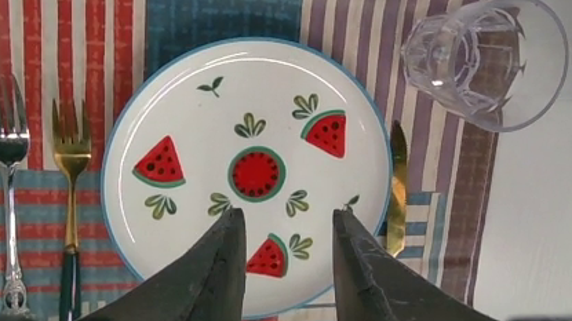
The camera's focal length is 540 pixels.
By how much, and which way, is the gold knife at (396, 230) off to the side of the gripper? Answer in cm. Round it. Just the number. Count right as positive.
8
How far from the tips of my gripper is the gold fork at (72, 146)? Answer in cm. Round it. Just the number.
25
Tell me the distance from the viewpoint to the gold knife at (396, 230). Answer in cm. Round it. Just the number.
43
